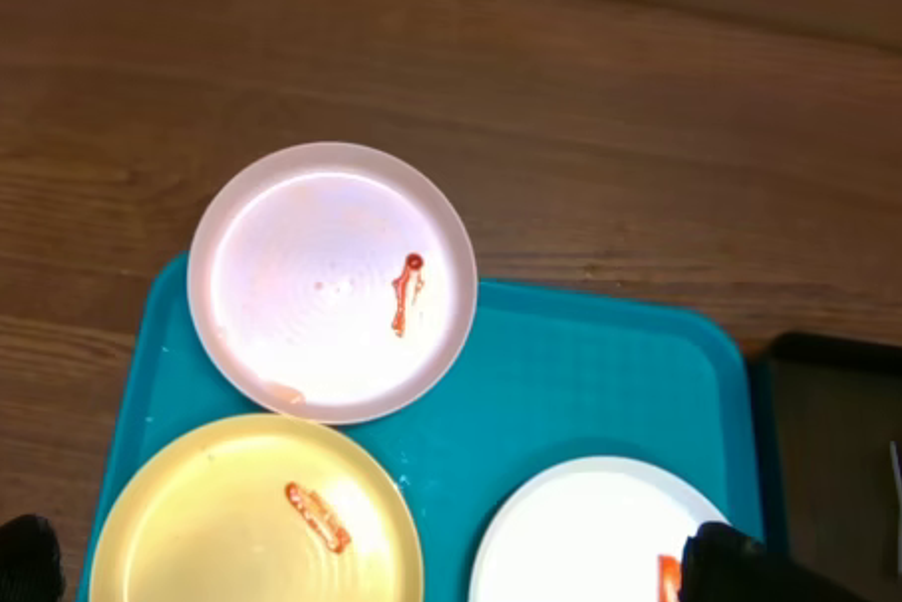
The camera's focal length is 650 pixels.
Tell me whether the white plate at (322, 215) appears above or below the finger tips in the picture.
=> above
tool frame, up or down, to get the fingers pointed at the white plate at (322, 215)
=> down
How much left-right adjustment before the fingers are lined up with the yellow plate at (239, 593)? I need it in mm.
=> 77mm left
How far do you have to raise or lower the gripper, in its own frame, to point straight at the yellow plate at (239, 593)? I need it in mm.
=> 234mm down
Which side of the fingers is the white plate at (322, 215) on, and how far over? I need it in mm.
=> 34mm left
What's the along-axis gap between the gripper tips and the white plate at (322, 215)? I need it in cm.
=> approximately 35.2cm
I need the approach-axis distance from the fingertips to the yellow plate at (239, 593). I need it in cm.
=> approximately 19.7cm
